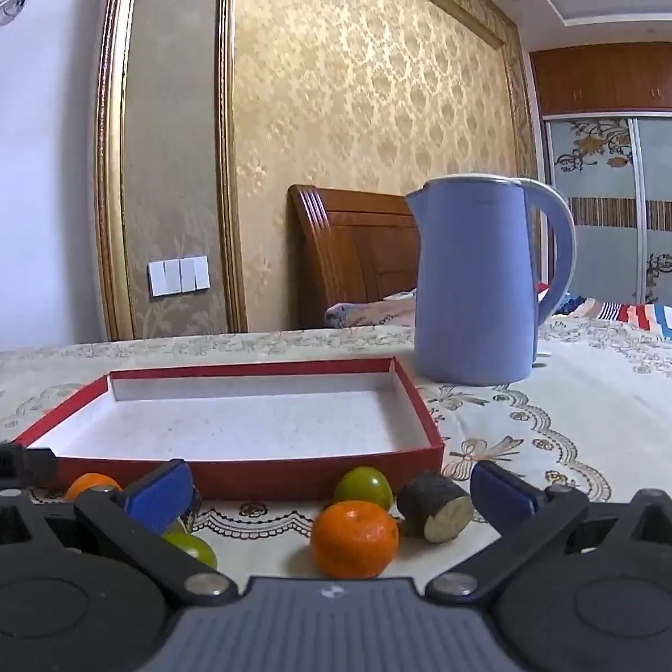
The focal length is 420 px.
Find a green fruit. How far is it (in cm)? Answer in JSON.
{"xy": [366, 485], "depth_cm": 23.0}
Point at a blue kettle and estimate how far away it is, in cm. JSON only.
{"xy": [479, 313], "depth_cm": 43.9}
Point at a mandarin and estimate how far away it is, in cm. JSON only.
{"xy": [353, 536], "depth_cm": 18.9}
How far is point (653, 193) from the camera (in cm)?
246.4
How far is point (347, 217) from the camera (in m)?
1.43
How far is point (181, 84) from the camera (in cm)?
96.1
